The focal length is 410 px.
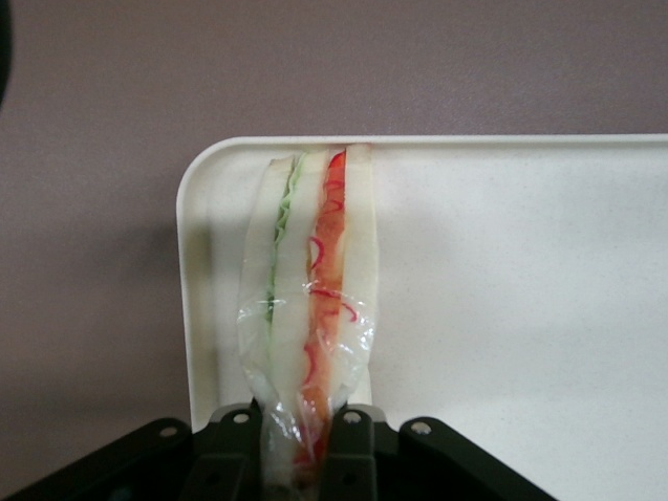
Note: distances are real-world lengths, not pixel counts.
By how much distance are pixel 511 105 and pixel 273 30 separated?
118 mm

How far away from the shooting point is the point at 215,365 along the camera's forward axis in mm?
215

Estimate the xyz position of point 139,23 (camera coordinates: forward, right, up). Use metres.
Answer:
(0.195, -0.093, 0.108)

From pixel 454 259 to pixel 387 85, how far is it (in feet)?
0.29

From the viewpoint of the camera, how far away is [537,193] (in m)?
0.20

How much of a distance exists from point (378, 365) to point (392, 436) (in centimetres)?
9.7

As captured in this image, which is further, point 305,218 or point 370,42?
point 370,42

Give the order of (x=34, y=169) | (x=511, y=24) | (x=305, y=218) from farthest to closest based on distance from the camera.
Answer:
(x=34, y=169), (x=511, y=24), (x=305, y=218)

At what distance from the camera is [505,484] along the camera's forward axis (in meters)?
0.09

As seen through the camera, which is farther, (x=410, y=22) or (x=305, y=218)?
(x=410, y=22)

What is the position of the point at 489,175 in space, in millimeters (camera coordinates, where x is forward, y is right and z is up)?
(195, 75, 36)

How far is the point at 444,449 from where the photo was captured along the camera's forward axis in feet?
0.33

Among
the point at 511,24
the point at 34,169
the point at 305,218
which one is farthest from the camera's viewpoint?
the point at 34,169

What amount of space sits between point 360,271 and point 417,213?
7.1 cm

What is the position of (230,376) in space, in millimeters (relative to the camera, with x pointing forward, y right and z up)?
(215, -55, -67)

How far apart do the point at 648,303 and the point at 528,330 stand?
0.195ft

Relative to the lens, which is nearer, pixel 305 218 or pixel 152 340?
pixel 305 218

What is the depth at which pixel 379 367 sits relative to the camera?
211 millimetres

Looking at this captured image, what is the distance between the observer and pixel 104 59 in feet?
0.65

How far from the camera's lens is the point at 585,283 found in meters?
0.20

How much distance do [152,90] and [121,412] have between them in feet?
0.57

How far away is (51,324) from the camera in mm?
220

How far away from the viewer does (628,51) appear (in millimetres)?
186
